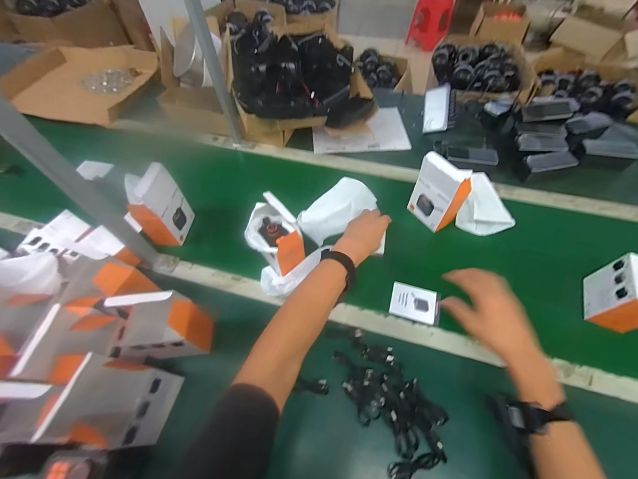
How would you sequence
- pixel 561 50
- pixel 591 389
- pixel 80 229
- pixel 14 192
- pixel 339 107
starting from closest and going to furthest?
pixel 591 389 < pixel 80 229 < pixel 339 107 < pixel 14 192 < pixel 561 50

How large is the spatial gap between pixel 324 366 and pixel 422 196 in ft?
1.416

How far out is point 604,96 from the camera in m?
1.392

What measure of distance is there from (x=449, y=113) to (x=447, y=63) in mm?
1160

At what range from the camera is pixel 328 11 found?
194.6cm

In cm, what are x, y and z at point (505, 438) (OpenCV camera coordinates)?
(28.9, 30.9, 42.5)

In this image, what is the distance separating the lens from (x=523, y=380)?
0.377 metres

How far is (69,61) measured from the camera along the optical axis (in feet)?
3.614

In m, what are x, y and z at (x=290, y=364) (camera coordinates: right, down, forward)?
(-0.035, 0.154, 0.337)

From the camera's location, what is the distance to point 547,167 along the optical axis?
69.4cm

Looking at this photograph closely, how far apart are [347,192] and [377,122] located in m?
0.359

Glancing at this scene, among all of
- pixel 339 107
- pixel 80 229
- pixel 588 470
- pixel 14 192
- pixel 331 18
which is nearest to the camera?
pixel 588 470

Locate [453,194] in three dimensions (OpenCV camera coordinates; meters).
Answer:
(0.276, -0.091, 0.559)

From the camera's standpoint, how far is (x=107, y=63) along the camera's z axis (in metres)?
1.224

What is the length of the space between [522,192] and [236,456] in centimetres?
83.7

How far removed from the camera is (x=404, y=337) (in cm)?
52.3

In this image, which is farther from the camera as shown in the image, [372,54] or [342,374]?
[372,54]

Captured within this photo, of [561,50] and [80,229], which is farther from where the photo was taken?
[561,50]

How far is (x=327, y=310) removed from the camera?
1.310 ft

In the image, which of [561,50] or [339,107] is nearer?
[339,107]

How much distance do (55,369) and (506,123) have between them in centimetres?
118.6

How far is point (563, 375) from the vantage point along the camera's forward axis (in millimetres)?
476

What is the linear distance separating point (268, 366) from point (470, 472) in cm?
36.3
